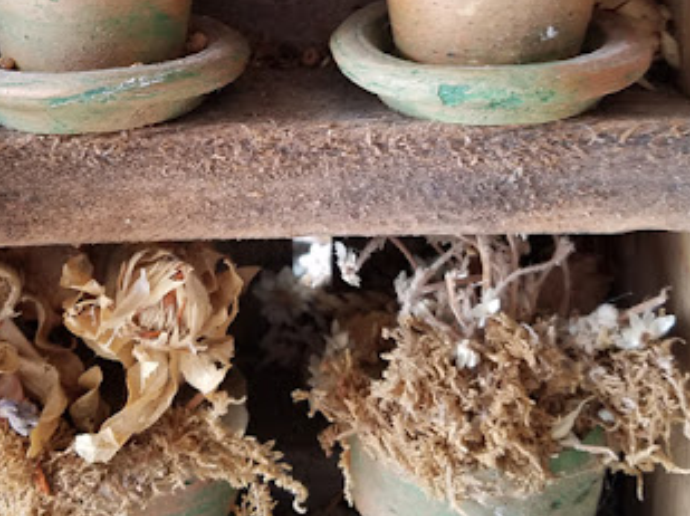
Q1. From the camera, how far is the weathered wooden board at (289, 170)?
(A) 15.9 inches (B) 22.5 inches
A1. (A) 15.9 inches

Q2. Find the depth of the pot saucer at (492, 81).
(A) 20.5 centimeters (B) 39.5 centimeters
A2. (B) 39.5 centimeters

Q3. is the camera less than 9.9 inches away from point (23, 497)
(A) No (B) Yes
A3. (A) No

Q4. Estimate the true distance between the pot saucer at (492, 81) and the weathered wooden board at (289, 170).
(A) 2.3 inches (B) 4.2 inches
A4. (A) 2.3 inches

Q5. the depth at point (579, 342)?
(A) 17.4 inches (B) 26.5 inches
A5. (A) 17.4 inches

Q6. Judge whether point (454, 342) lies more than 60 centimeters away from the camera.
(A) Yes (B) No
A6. (B) No

